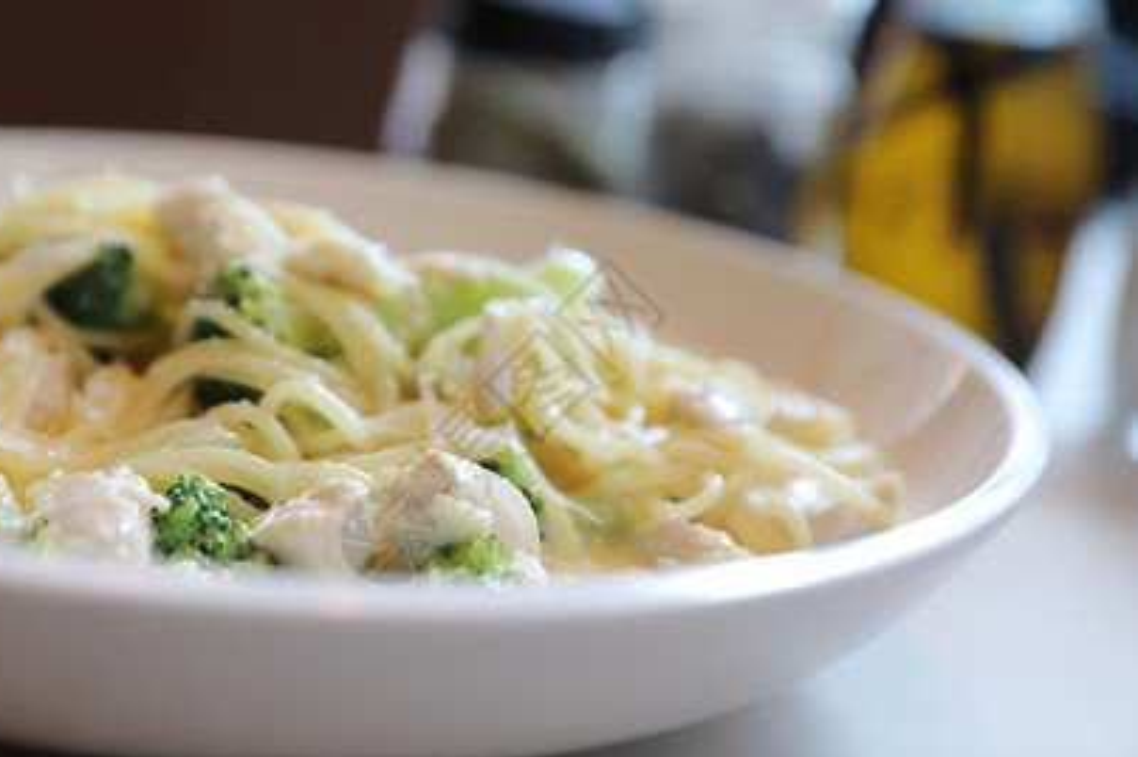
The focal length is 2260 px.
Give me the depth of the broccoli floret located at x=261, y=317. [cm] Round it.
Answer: ~47 cm
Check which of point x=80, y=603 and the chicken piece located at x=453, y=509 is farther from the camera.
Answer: The chicken piece located at x=453, y=509
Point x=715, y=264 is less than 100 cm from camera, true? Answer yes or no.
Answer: Yes
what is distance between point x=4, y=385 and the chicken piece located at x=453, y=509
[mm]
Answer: ~121 mm
